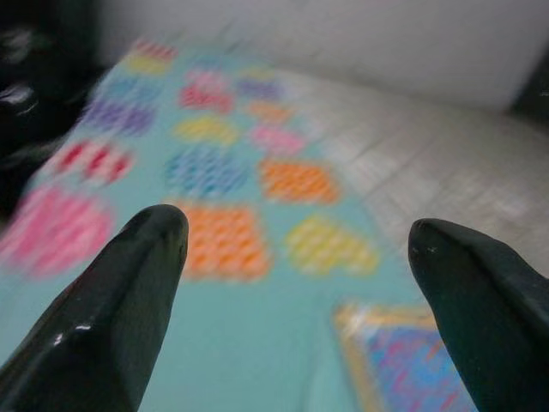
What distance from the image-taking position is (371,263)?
18.78 inches

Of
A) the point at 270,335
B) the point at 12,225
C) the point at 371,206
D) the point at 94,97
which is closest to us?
the point at 270,335

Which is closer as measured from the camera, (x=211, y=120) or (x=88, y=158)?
(x=88, y=158)

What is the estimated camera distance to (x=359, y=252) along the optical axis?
49.1cm

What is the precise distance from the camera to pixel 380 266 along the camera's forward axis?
47.6 cm

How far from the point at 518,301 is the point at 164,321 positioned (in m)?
0.075

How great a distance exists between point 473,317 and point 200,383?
0.894 feet

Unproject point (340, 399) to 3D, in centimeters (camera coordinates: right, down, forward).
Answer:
(5.3, 16.6, 29.6)

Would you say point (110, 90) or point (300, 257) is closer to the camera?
point (300, 257)

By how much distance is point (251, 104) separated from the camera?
2.917 ft

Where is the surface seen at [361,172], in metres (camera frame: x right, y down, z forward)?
(0.171, -0.069, 0.716)

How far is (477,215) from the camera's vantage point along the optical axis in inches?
26.83

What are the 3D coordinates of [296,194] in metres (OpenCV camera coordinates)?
(0.029, -0.019, 0.584)

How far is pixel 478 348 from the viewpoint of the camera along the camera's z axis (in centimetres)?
7.1

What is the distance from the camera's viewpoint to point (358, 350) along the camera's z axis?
341mm

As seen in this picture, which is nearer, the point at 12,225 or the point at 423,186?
the point at 12,225

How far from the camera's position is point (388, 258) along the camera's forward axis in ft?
1.625

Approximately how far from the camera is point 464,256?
7.5 centimetres

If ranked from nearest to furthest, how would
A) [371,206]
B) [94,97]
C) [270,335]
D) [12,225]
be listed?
1. [270,335]
2. [12,225]
3. [371,206]
4. [94,97]

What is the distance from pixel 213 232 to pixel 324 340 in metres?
0.199

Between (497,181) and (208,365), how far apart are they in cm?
84.1

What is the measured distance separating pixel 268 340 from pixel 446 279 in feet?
0.926

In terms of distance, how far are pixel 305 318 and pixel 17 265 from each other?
0.298 metres
